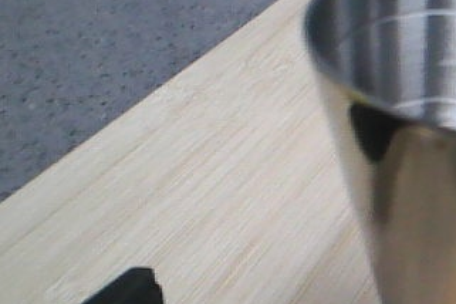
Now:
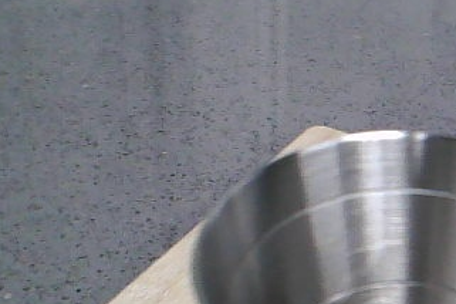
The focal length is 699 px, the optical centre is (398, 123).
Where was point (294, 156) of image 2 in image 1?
moved
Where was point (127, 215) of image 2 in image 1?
[147, 40]
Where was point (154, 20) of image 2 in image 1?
out of view
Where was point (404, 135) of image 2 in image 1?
moved
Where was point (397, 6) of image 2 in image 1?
out of view
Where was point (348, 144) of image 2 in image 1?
moved
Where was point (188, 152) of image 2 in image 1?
out of view
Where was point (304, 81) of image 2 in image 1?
out of view
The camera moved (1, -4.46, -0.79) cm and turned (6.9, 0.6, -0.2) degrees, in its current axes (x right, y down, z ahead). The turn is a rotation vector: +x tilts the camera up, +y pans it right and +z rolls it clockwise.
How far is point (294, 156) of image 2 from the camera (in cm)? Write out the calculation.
Same point in image 1: it moved, so can't triangulate
Estimated depth ≈ 11.1 cm
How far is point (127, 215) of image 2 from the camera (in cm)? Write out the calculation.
Same point in image 1: (147, 40)
Lens distortion: small
Corrected for the turn = (147, 40) rotated by (-6.9, -0.6, 0.2) degrees = (141, 124)
Disparity in y = 124 - 215 = -91 px
Pixels from centre = 124 - 123 = 1 px
Depth = (focal length * move down - pixels from centre * move ahead) / disparity = (699 * (-4.46) - 1 * (-0.79)) / (-91) = (-3117.54 - (-0.79)) / (-91) = -3116.75 / (-91) = 34.2 cm
